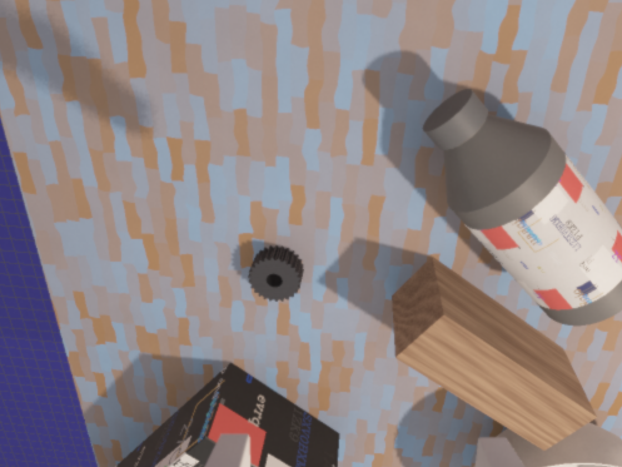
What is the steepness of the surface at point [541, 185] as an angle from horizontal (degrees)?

25°.

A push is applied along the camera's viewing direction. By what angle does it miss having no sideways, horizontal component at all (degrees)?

31°.

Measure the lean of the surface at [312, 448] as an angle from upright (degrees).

0°.

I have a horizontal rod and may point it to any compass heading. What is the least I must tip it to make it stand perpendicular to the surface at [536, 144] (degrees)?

28°.

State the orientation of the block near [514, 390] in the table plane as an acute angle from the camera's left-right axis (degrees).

35°.

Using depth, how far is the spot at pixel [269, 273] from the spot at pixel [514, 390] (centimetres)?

17cm.

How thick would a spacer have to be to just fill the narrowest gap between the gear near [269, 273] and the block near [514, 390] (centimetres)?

6cm.

